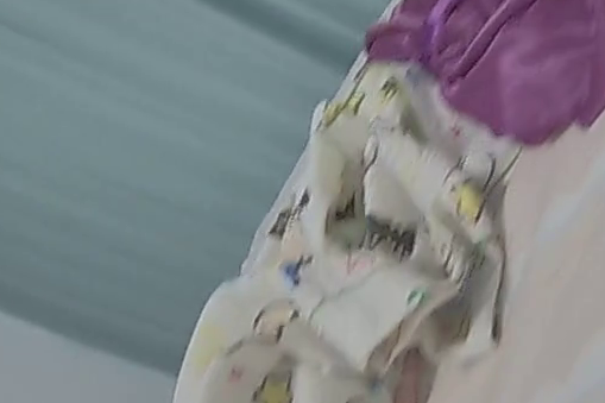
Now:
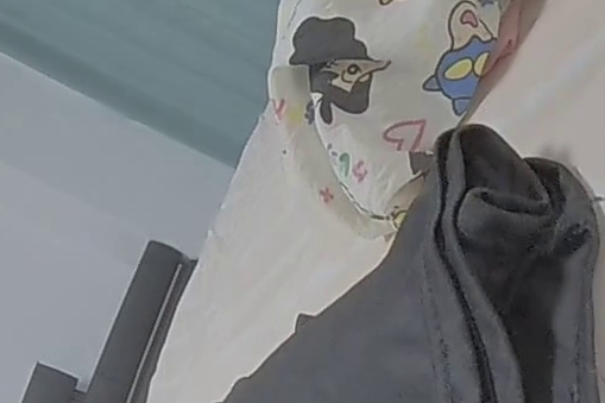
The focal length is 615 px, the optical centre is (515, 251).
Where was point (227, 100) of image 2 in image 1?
[182, 324]
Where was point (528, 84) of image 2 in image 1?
out of view
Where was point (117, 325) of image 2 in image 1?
out of view
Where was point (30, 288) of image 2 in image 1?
out of view
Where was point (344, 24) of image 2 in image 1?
out of view
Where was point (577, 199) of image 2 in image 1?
out of view
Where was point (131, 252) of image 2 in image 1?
out of view
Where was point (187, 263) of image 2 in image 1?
out of view
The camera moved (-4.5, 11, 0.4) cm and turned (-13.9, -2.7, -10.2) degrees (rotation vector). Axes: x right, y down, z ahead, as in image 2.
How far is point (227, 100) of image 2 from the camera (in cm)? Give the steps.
Match in image 1: (182, 324)
Lens distortion: too large to triangulate
Estimated depth ≈ 227.4 cm
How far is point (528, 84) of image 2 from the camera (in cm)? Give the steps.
Match in image 1: out of view, so can't triangulate
Estimated depth ≈ 27.3 cm
